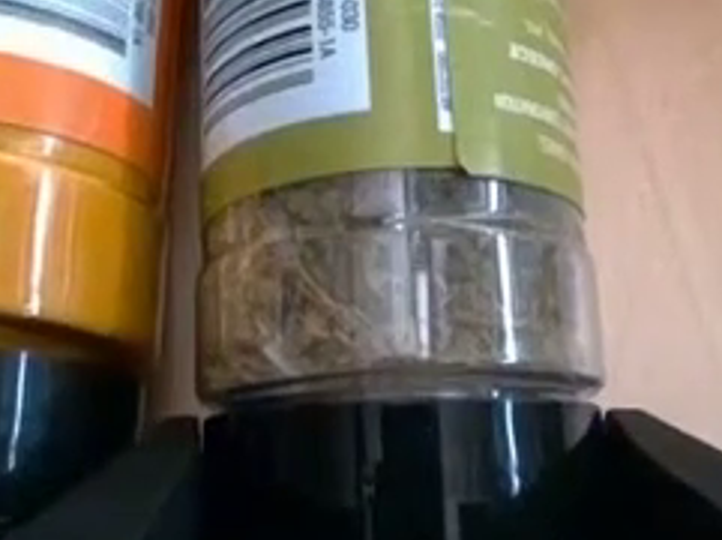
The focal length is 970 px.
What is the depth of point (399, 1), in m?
0.099
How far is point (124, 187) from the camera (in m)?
0.105
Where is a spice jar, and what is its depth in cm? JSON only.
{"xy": [396, 277], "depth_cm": 9.3}
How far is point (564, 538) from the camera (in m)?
0.093
